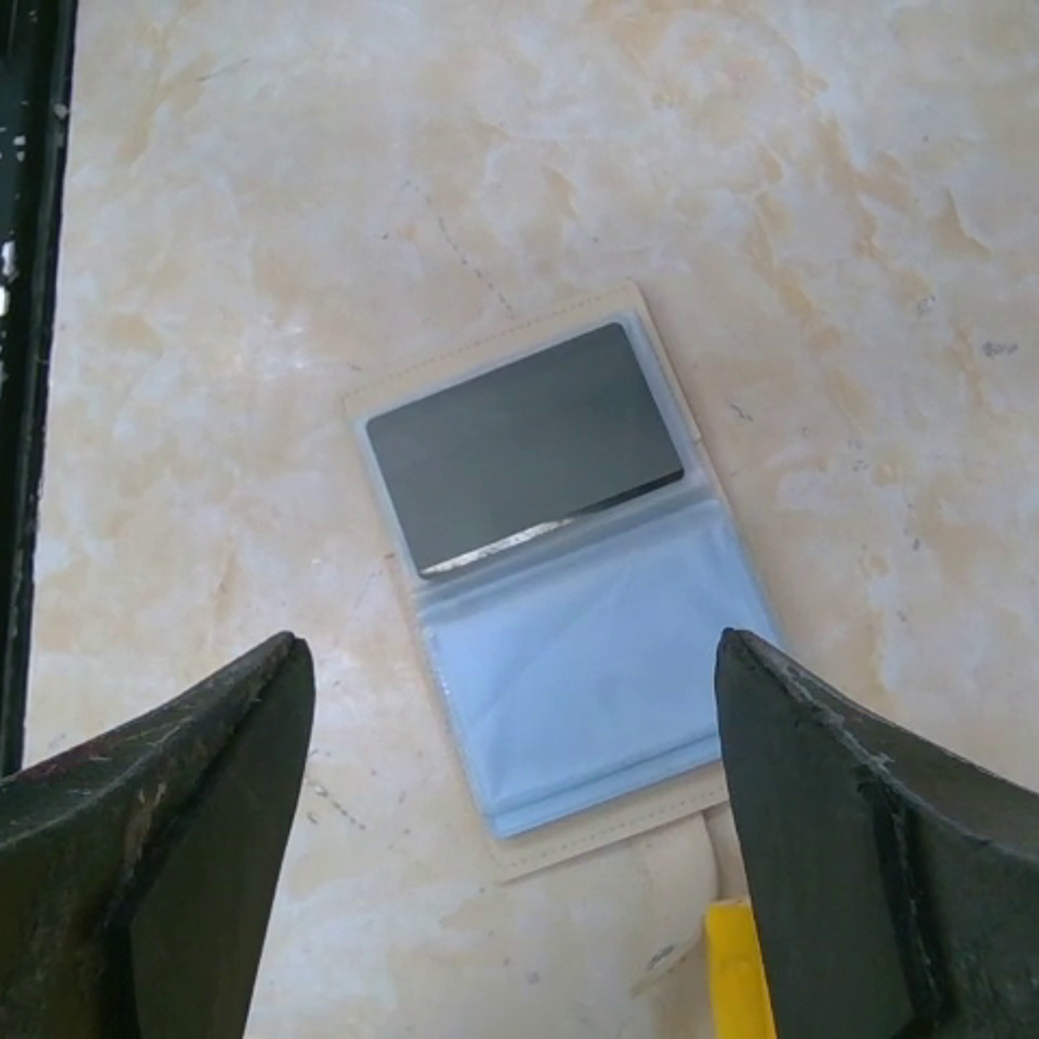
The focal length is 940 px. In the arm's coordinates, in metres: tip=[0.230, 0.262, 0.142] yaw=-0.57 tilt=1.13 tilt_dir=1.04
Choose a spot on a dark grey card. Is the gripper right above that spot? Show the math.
Dark grey card: pixel (533, 444)
Where the gripper would land: (549, 708)
Gap right in the image: about -0.005 m
Gap up in the image: about 0.079 m
Image right, in the arm's axes = (cos(yaw), sin(yaw)) = (cos(-0.57), sin(-0.57)) = (0.842, -0.540)
Image up, in the arm's axes = (-sin(yaw), cos(yaw)) = (0.540, 0.842)
Move = gap right * image right + gap up * image up = -0.005 * (0.842, -0.540) + 0.079 * (0.540, 0.842) = (0.038, 0.069) m
New position = tip + move = (0.230, 0.262) + (0.038, 0.069) = (0.268, 0.331) m
Length of the move = sqrt(0.038^2 + 0.069^2) = 0.079 m
Lined up (within 0.02 m)? 0.079 >= 0.02, so no
